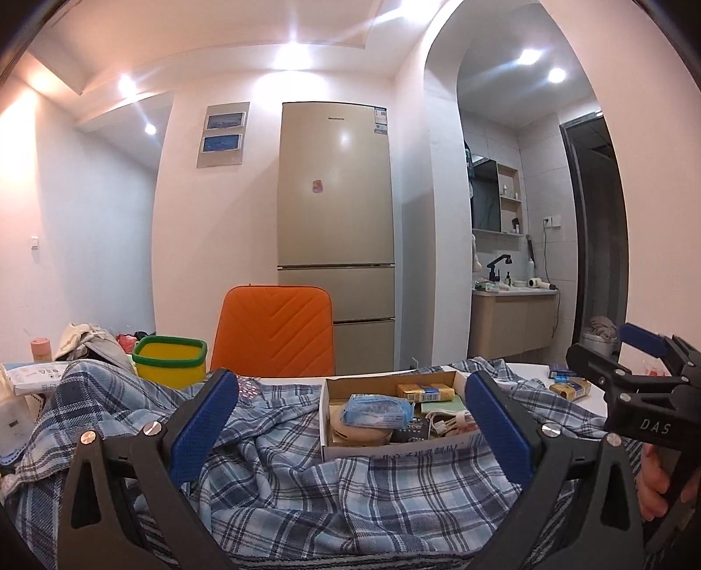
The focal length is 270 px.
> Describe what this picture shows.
A wide-angle indoor view shows black and blue gripper jaws in front of a table with blue plaid fabric and an open box of small items, with an orange chair, a tall fridge and a washroom area behind.
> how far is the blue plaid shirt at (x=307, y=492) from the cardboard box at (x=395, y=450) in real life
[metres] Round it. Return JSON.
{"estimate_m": 0.1}
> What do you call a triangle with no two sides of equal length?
A scalene triangle
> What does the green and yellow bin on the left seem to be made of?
Plastic
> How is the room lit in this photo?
The room is brightly lit by several ceiling lights, some of which glare.
